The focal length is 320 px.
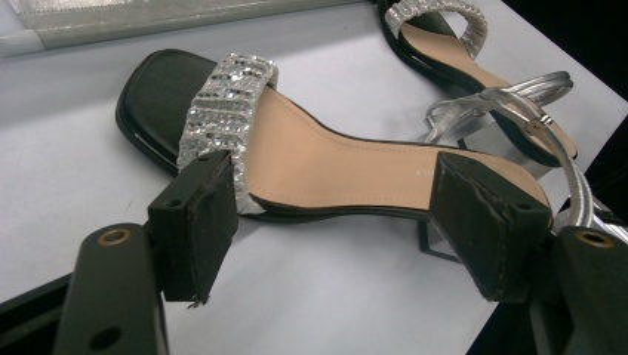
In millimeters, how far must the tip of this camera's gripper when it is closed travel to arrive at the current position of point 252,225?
79

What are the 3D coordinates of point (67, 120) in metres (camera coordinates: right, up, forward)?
(-0.128, 0.030, 0.165)

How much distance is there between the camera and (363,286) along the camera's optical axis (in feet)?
0.570

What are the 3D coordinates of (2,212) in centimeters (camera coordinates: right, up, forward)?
(-13.2, -1.5, 13.5)

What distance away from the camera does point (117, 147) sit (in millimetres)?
167

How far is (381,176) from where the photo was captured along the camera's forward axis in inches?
6.76

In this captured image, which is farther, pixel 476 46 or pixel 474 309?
pixel 476 46

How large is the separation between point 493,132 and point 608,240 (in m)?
0.197

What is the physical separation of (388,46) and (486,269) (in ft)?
0.914

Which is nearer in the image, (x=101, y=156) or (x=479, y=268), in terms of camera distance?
(x=479, y=268)

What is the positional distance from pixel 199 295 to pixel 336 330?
100 mm

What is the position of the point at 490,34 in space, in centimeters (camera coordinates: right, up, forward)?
(23.0, 18.6, 41.5)

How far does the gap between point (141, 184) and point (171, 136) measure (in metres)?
0.028

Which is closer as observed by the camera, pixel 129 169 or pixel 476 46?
pixel 129 169

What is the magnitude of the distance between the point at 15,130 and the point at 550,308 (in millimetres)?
217

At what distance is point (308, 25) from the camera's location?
284mm

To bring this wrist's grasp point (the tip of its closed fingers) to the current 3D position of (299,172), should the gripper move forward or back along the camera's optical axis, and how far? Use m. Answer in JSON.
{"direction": "forward", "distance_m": 0.065}

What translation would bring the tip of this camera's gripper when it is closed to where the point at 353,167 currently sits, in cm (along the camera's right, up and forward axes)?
(1.7, 0.1, 6.9)

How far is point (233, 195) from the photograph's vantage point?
0.340ft

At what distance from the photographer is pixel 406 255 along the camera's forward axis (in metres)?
0.194

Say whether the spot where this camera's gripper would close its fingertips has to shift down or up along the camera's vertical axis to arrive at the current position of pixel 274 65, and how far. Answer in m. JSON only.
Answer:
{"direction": "up", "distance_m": 0.058}

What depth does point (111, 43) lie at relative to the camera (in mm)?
200

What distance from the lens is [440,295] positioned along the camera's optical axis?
187mm

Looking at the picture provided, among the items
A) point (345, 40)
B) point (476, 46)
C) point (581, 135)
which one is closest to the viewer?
point (345, 40)

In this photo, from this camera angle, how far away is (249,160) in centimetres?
16.6

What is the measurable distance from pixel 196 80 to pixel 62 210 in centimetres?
9.4

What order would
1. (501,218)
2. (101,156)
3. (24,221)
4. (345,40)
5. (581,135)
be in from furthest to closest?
(581,135)
(345,40)
(101,156)
(24,221)
(501,218)
